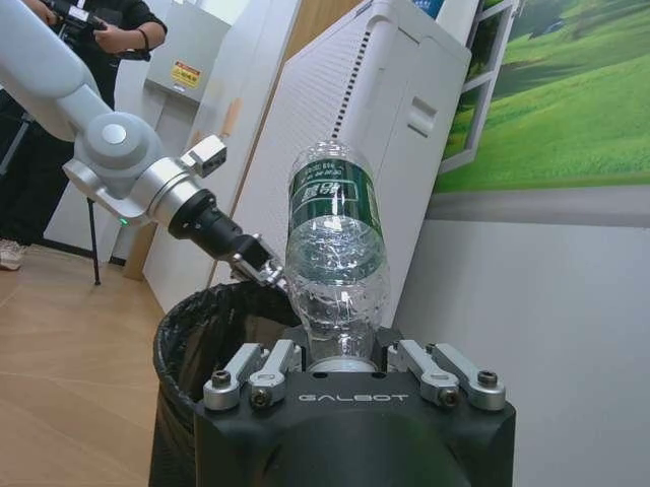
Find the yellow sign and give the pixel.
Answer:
(184, 73)

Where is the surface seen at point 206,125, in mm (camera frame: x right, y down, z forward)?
(-610, -658, 2151)

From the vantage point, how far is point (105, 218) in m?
2.937

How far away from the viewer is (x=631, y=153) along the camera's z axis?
2.546 feet

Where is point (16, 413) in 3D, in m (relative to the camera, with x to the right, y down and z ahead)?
(-0.578, 0.321, 0.755)

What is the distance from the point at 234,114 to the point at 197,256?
61.8 cm

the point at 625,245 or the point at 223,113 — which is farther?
the point at 223,113

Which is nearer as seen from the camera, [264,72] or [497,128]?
[497,128]

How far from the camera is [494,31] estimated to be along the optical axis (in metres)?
1.208

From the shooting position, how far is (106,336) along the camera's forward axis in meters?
1.349

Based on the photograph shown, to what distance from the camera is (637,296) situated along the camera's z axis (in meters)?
0.700

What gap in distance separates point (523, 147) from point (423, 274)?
42.8cm

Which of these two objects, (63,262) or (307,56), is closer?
(307,56)

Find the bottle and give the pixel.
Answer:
(335,245)

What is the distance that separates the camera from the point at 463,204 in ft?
3.645

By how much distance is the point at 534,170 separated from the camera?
95.0cm

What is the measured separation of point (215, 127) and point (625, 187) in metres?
1.651

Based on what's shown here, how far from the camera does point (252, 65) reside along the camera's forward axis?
1.637m

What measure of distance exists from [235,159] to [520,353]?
41.79 inches
